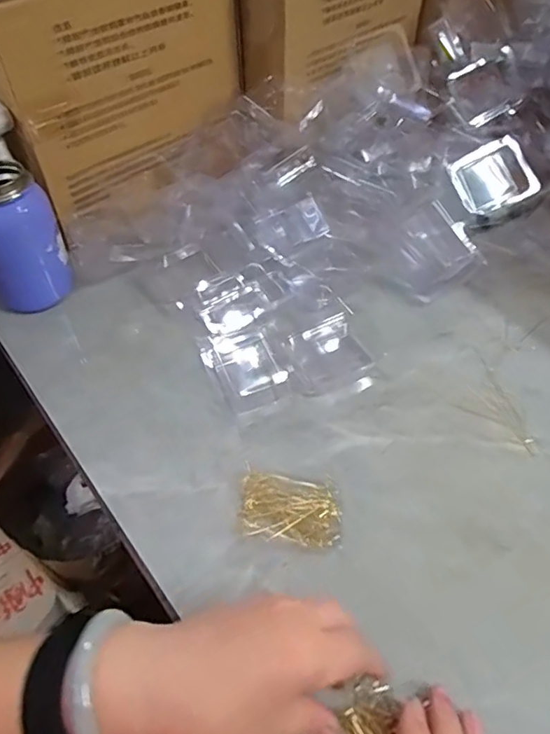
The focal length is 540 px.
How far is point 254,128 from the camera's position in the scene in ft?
2.068

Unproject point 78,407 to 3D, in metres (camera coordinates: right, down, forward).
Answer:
(-0.177, 0.034, 0.486)

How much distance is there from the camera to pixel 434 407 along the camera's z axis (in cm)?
48.0

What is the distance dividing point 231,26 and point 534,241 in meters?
0.427

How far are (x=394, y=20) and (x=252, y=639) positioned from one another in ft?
2.436

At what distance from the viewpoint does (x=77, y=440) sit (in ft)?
1.520

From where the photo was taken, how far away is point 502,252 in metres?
0.593

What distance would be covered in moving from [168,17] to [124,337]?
13.52 inches

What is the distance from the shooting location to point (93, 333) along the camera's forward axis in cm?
53.8

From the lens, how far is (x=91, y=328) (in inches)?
21.34

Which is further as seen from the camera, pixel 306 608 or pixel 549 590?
pixel 549 590

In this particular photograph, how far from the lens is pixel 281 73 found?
59.0cm

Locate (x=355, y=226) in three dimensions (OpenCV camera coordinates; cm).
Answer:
(8.8, -15.6, 57.8)

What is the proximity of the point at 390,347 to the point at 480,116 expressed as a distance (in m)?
0.347

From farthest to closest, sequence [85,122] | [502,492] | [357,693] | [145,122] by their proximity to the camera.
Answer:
[145,122] → [85,122] → [502,492] → [357,693]

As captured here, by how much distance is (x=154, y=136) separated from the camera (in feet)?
1.974

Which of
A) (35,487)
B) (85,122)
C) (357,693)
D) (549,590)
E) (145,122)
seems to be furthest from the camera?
(35,487)

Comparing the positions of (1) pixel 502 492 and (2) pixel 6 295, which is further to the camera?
(2) pixel 6 295

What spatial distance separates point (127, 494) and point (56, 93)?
383mm

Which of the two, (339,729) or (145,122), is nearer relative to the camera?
(339,729)

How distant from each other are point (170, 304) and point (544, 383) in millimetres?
363

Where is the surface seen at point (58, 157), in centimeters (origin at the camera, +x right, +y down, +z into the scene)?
(-23.0, -22.1, 53.4)

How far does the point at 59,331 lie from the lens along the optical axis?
53.9 cm
